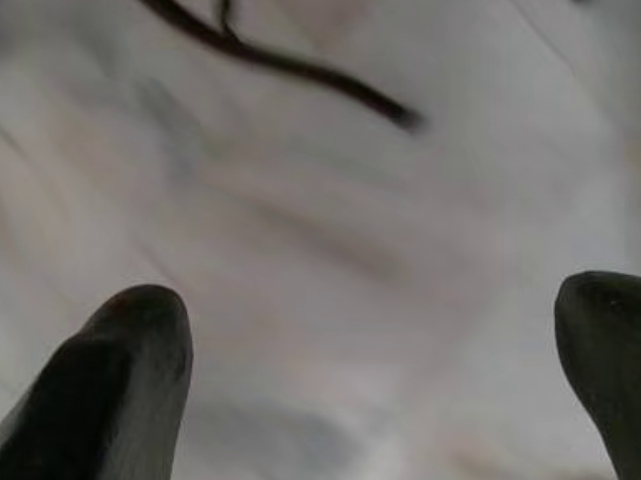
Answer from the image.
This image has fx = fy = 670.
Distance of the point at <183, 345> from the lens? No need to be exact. 10 cm
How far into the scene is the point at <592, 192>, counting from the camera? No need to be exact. 77 cm
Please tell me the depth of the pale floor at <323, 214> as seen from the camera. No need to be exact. 75 cm
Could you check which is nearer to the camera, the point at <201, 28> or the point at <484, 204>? the point at <201, 28>
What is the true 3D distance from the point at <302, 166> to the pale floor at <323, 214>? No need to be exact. 6 cm
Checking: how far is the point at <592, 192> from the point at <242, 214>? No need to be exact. 40 cm
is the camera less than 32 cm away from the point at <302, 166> no
